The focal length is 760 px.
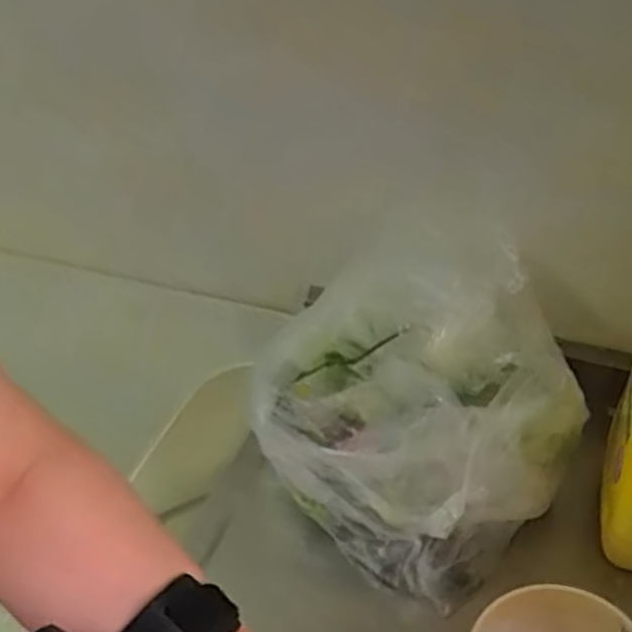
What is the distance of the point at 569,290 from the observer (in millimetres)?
673

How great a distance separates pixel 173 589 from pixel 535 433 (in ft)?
0.943

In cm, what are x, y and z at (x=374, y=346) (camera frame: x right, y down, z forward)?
(4.7, 2.8, 59.9)

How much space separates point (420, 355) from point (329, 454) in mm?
117

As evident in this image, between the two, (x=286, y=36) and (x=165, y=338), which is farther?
(x=165, y=338)

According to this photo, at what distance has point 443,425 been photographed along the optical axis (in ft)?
1.654

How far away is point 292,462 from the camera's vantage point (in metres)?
0.531

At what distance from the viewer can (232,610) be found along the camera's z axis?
34.0 cm

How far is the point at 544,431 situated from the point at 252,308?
0.373 metres

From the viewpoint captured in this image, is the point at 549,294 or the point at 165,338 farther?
the point at 165,338

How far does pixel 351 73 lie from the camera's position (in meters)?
0.669

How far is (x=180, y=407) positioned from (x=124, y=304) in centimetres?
12.7

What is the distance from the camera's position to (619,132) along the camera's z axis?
0.596 meters

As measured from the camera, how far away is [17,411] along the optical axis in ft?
1.139

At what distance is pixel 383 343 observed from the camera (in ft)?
1.942

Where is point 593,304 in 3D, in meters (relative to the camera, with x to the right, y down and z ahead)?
(0.246, -0.006, 0.667)

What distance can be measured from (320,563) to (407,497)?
5.42 inches

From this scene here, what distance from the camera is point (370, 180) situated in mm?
725

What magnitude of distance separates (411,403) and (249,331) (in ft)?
1.068

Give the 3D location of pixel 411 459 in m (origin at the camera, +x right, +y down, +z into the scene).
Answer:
(0.064, 0.097, 0.498)
